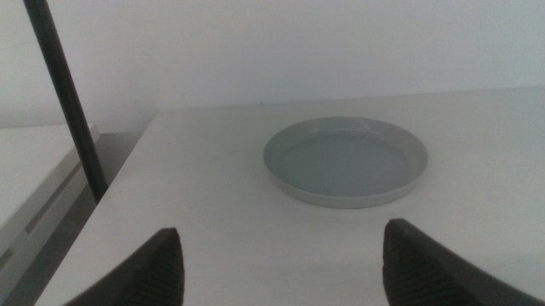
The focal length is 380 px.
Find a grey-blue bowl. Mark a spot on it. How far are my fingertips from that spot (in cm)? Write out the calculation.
Where the fingertips would meet: at (288, 247), depth ≈ 11.9 cm
Grey-blue bowl: at (346, 160), depth ≈ 46.2 cm
Ahead = object depth - fingertip depth = 46.2 - 11.9 = 34.3 cm
Right of the fingertips ≈ 8.0 cm
Down from the fingertips ≈ -2.2 cm
Distance = √(ahead² + right² + down²) = √(34.3² + 8.0² + (-2.2)²) = 35.3 cm
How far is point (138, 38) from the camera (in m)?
0.587
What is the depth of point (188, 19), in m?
0.572
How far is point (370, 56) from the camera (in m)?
0.595
